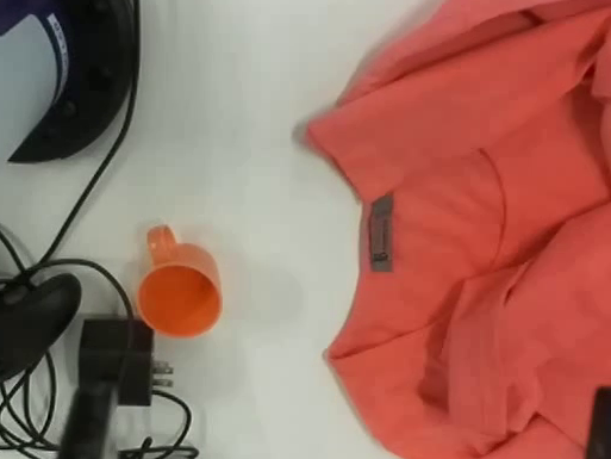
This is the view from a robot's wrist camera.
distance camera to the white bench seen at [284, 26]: 0.54 m
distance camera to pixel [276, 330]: 0.64 m
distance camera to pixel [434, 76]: 0.53 m
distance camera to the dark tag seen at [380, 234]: 0.59 m
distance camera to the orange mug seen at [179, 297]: 0.60 m
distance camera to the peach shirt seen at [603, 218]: 0.56 m
